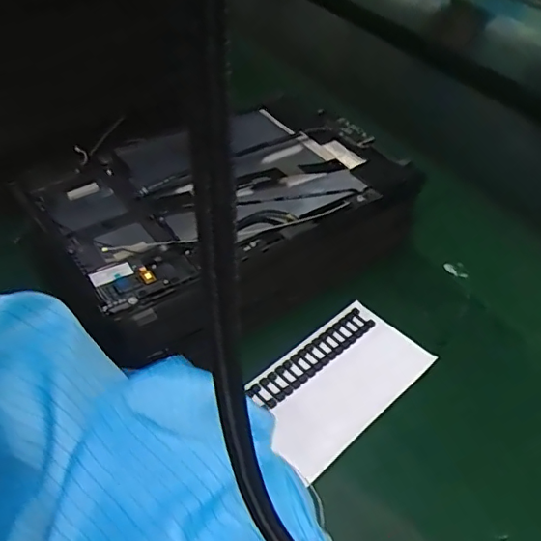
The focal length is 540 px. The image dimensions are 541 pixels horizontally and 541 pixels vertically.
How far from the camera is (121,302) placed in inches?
11.35

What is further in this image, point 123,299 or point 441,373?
point 441,373

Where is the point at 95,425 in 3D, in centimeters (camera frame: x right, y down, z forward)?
(-7.3, 6.5, 22.8)

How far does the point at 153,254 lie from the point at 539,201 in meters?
0.961

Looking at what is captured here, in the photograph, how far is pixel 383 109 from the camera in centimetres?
92.3

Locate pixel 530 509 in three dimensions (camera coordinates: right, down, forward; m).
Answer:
(0.142, 0.131, 0.296)

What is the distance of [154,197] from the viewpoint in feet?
1.151

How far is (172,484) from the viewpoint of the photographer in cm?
21.0

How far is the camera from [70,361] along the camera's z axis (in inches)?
9.79

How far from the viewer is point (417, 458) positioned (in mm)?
310

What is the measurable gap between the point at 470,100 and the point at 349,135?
604 millimetres

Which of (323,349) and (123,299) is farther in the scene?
(323,349)

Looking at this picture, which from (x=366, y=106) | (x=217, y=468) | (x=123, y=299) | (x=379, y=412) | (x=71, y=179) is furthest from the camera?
(x=366, y=106)

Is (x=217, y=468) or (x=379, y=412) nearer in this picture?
(x=217, y=468)

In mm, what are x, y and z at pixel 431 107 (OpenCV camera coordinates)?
(274, -277, 923)

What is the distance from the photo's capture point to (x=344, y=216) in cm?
36.1

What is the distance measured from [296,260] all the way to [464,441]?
15.0 cm

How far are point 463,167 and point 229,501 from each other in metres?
0.890

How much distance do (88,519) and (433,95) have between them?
2.890 feet

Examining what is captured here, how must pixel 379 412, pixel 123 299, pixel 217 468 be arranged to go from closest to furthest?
1. pixel 217 468
2. pixel 123 299
3. pixel 379 412

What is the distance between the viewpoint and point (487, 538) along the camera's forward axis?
0.283 m

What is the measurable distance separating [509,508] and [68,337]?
0.819 ft

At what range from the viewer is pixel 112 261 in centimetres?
31.1
